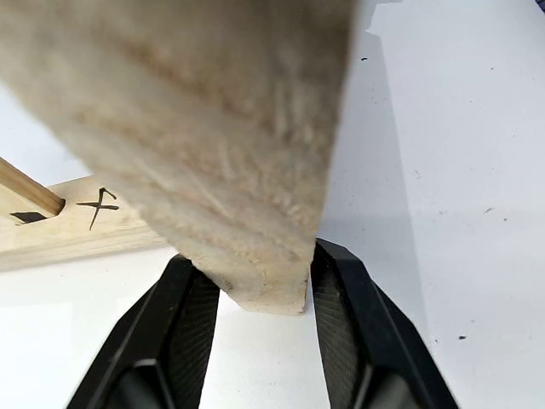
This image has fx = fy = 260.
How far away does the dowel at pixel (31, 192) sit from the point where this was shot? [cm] 13.1 cm
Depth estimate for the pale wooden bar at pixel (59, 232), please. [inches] 5.5 in
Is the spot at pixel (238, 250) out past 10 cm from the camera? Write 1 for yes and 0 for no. 0
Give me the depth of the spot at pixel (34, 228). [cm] 14.4 cm
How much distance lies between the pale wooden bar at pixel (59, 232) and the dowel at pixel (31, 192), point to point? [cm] 2.3 cm
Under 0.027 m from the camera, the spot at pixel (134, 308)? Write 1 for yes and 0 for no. 0
